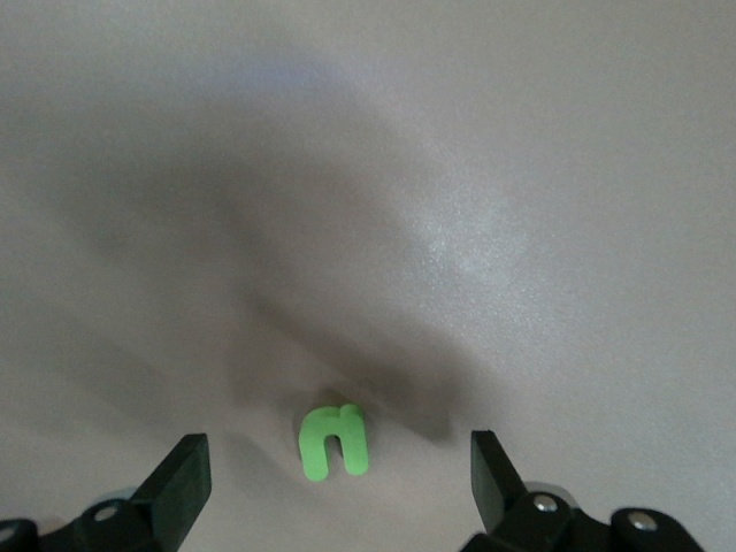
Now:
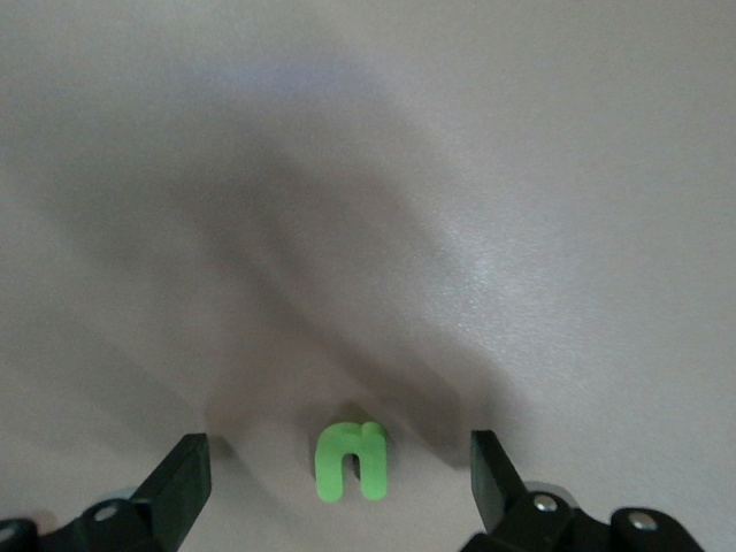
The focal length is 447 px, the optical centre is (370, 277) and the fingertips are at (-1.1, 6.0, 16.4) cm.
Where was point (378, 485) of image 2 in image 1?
[361, 462]
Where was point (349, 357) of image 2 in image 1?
[325, 341]
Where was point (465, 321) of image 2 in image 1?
[432, 305]
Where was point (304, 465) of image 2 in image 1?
[290, 449]
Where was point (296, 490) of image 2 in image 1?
[284, 470]
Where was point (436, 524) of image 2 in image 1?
[419, 492]
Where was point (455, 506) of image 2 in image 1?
[436, 473]
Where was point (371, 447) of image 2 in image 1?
[351, 428]
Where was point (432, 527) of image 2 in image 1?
[416, 494]
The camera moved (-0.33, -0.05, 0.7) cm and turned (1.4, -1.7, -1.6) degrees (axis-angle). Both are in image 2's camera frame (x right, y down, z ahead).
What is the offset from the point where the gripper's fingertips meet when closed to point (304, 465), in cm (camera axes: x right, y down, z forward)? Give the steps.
In image 1: (290, 449)
Lens distortion: small
Corrected for the turn = (290, 449) rotated by (-1.4, 1.7, 1.6) degrees = (298, 459)
Disparity in x = 298 - 304 = -6 px, too small to triangulate
Depth by eye ≈ 15.1 cm
Right of the camera = (x - centre x) * depth / focal length = (304 - 370) * 15.1 / 447 = -2.2 cm
Down from the camera = (y - centre y) * depth / focal length = (465 - 277) * 15.1 / 447 = 6.4 cm
From the fingertips = (right, down, depth) - fingertips = (-2.2, 6.4, 15.1) - (-1.1, 6.0, 16.4) = (-1.1, 0.4, -1.3) cm
Between the fingers? yes
